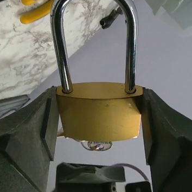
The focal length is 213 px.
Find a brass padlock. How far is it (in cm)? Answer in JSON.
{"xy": [98, 113], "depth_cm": 13.1}
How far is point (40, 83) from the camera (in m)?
0.79
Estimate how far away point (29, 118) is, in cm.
8.9
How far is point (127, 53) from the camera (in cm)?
12.5
